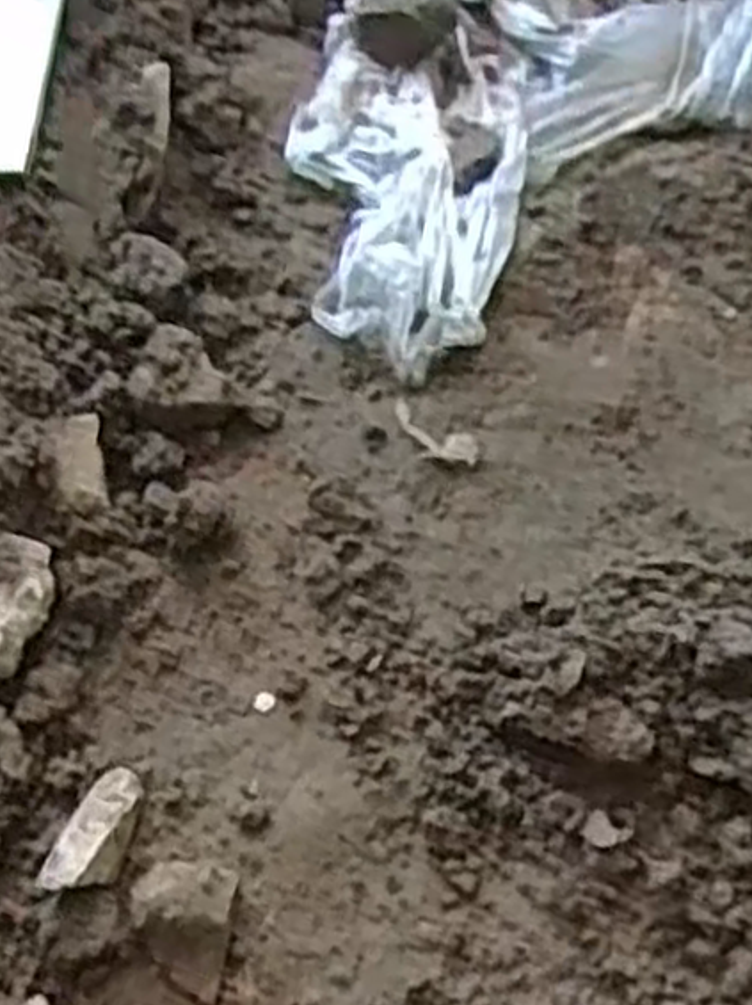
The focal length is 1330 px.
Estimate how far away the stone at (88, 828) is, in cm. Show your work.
Edges: (124, 766), (60, 894)
Real size ≈ 6.5 cm
Size in pixels = √((124 - 60)² + (894 - 766)²) = 143 px
Depth = focal length · real size / size in pixels = 1330 · 6.5 / 143 = 60.5 cm
